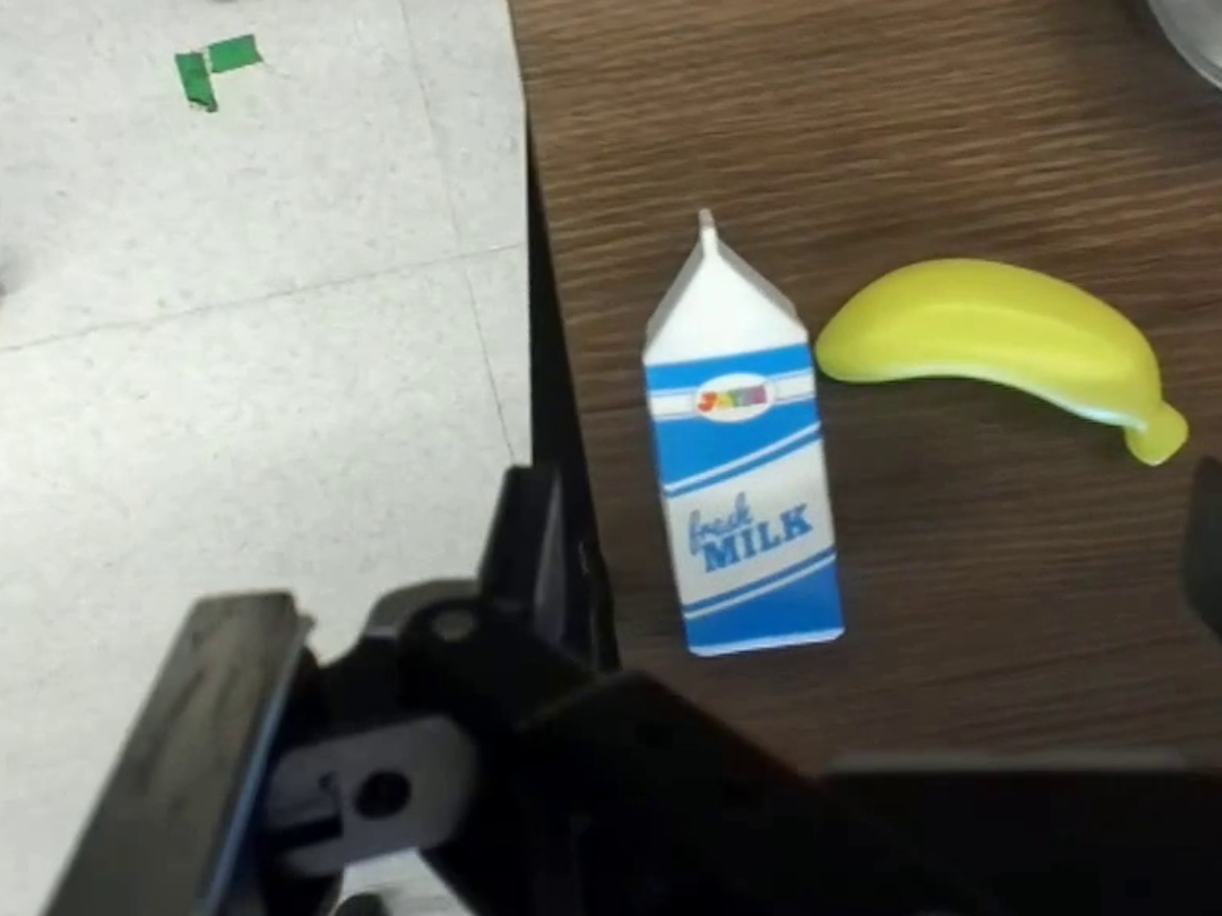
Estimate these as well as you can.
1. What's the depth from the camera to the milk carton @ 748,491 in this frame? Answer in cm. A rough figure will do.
Roughly 28 cm.
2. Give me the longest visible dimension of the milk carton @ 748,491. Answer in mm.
Roughly 107 mm.
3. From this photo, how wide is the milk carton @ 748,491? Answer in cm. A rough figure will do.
Roughly 4 cm.
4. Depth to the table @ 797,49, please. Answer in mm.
Roughly 297 mm.
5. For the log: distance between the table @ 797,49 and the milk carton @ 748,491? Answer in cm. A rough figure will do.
Roughly 11 cm.
